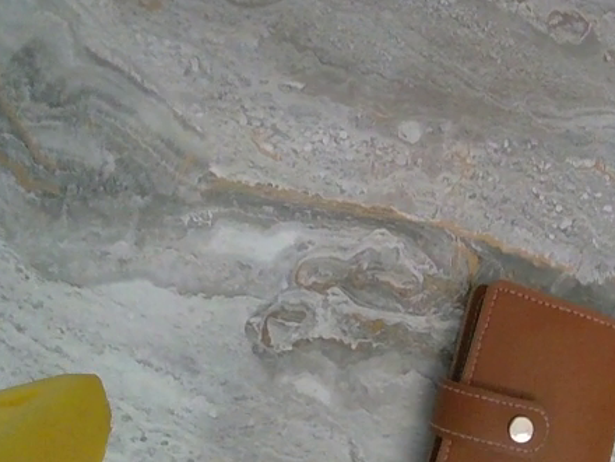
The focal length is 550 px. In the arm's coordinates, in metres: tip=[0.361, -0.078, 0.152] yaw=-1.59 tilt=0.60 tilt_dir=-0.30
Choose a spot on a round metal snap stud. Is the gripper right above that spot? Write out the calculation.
Round metal snap stud: at (522, 429)
Going straight down, the gripper lands at: (315, 326)
Error right in the image: about 0.077 m
Error up in the image: about -0.039 m
Image right, in the arm's axes = (cos(yaw), sin(yaw)) = (cos(-1.59), sin(-1.59)) = (-0.019, -1.000)
Image up, in the arm's axes = (-sin(yaw), cos(yaw)) = (1.000, -0.019)
Move = error right * image right + error up * image up = 0.077 * (-0.019, -1.000) + (-0.039) * (1.000, -0.019) = (-0.040, -0.076) m
Goal = tip + move = (0.361, -0.078) + (-0.040, -0.076) = (0.321, -0.154) m
Length of the move = sqrt((-0.040)^2 + (-0.076)^2) = 0.086 m
Lined up (within 0.02 m)? 0.086 >= 0.02, so no
